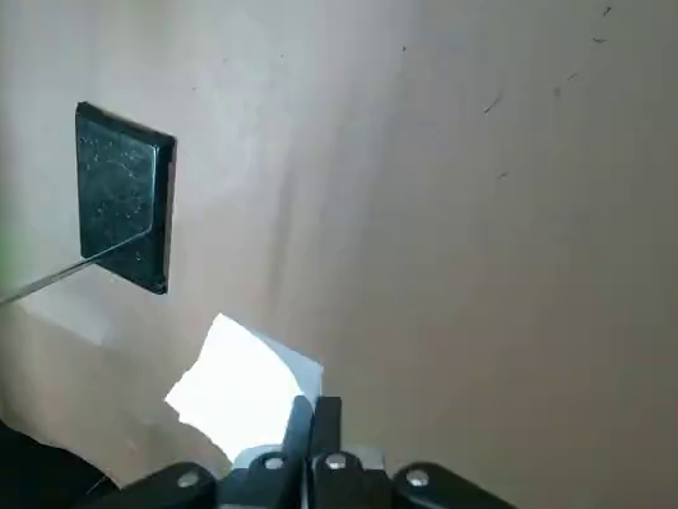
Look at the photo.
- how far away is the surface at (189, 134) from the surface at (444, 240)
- The distance is about 0.289m.
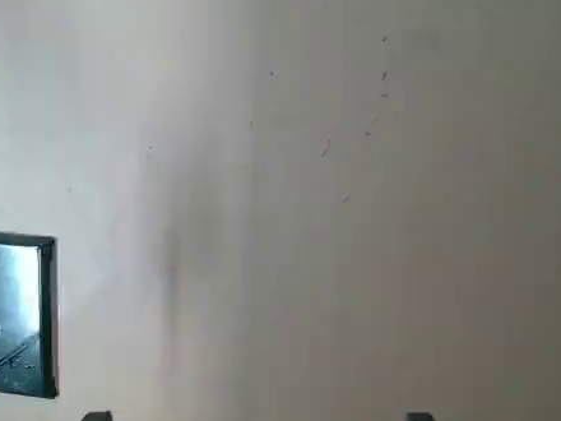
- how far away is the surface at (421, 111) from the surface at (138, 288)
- The distance is about 0.380m.
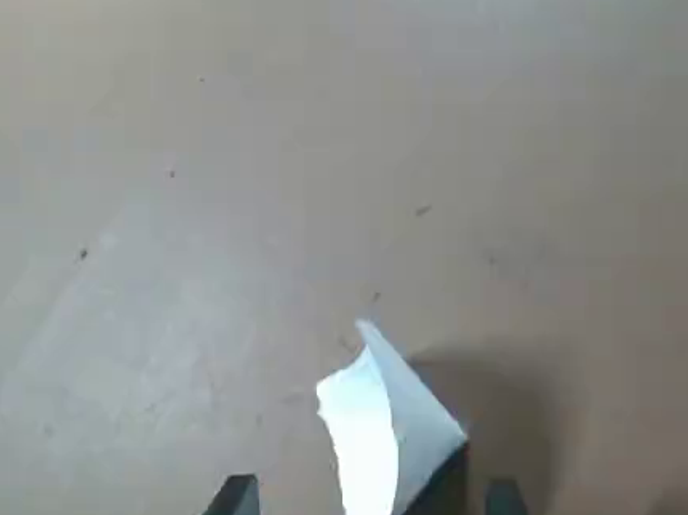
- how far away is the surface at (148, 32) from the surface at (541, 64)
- The distance is about 0.200m.
